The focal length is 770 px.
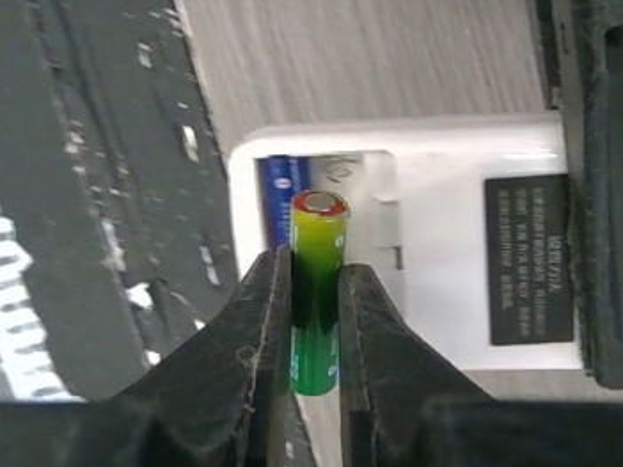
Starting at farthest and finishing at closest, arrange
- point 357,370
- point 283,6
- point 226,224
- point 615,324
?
point 226,224
point 283,6
point 615,324
point 357,370

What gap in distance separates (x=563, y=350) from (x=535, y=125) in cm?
4.7

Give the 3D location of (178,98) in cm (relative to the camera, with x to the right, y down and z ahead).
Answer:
(-5.8, -5.9, 33.6)

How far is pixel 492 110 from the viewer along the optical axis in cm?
33.2

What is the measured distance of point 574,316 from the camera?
0.15 meters

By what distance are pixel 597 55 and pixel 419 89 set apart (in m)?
0.23

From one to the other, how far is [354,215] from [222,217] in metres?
0.20

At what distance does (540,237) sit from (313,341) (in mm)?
48

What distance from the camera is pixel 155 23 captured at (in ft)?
1.08

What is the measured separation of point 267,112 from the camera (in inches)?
13.23

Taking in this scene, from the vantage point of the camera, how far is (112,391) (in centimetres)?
36.9

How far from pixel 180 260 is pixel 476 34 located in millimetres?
166

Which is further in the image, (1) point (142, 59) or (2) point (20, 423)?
(1) point (142, 59)

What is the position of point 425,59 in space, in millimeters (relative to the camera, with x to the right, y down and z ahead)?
(49, -75, 327)

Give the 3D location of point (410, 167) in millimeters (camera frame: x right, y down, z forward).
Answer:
(19, -13, 146)

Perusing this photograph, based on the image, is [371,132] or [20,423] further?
[371,132]

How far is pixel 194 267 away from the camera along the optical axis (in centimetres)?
35.4

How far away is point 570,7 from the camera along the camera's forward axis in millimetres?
107

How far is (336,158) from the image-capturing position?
150mm

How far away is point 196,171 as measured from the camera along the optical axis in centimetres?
34.3

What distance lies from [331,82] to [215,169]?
0.210ft

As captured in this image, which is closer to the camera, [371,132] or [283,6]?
[371,132]

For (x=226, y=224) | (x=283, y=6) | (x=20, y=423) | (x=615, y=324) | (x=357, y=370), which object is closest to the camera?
(x=20, y=423)
